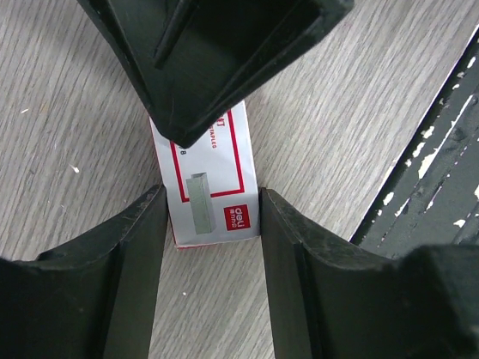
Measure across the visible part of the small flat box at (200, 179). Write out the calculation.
True size ≈ 3.8 cm
Opposite edges: (164, 187), (254, 168)
Size in pixels = sqrt((254 - 164)^2 + (187 - 168)^2) = 92 px
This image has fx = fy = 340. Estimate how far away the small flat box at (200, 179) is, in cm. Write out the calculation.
Distance = focal length * true size / size in pixels = 340 * 3.8 / 92 = 14.0 cm
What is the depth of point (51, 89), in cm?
14.4
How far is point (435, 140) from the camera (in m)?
0.148
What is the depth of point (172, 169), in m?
0.138
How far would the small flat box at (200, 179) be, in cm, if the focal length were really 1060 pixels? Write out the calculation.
Distance = focal length * true size / size in pixels = 1060 * 3.8 / 92 = 43.8 cm
